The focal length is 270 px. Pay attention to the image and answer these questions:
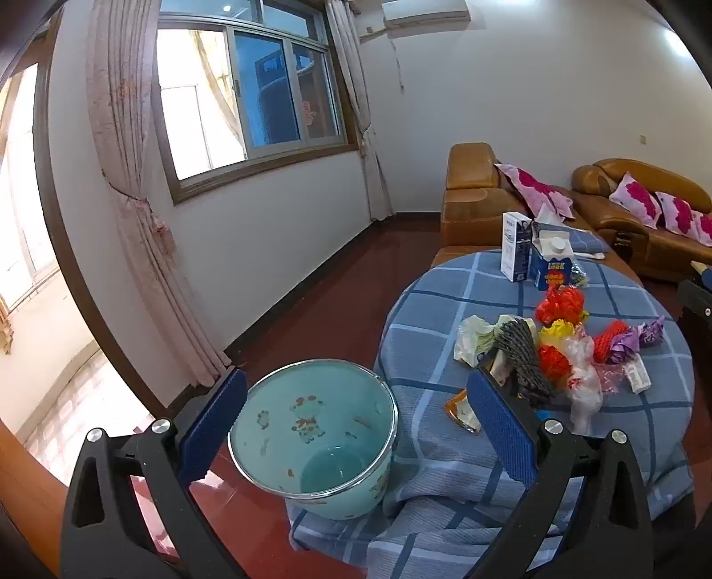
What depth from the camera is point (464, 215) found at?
1.194m

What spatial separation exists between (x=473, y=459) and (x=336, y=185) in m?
2.154

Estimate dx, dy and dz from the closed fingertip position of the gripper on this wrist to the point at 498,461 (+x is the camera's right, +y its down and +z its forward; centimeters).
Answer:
(14.0, 13.2, 7.7)

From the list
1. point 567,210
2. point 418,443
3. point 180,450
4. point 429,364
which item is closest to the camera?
point 180,450

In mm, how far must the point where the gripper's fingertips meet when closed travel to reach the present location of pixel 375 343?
1260

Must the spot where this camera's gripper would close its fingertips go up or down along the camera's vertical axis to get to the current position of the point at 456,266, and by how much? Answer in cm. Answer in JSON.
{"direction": "up", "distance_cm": 9.3}

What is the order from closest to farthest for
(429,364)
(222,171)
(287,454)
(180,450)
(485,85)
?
(180,450) → (429,364) → (287,454) → (222,171) → (485,85)

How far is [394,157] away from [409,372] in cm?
259.8

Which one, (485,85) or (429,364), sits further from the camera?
(485,85)

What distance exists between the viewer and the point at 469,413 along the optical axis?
0.262 m

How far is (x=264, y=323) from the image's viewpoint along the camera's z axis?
5.039 ft

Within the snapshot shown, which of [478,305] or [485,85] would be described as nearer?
[478,305]

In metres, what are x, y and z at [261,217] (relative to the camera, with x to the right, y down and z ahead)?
(-0.536, -0.426, 1.445)

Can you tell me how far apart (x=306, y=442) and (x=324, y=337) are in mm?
1009

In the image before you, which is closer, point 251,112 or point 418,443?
point 418,443

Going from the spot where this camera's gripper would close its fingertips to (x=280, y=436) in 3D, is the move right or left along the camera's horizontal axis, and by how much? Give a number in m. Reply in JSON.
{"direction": "left", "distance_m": 0.130}

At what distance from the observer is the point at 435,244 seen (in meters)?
2.299

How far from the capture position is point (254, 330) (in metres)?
1.474

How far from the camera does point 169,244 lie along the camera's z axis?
855 millimetres

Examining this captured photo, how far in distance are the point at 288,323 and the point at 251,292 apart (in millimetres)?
313

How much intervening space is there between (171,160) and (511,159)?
104.40 inches

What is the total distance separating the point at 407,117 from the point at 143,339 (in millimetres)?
2704

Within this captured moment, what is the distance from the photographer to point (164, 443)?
55 mm

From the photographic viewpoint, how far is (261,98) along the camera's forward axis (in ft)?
4.454

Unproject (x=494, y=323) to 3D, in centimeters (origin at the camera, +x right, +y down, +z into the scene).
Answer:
(22.5, 4.9, 40.7)

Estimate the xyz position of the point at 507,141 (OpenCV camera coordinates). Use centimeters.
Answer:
(140.9, -141.7, 200.6)

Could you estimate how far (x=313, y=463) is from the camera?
461 millimetres
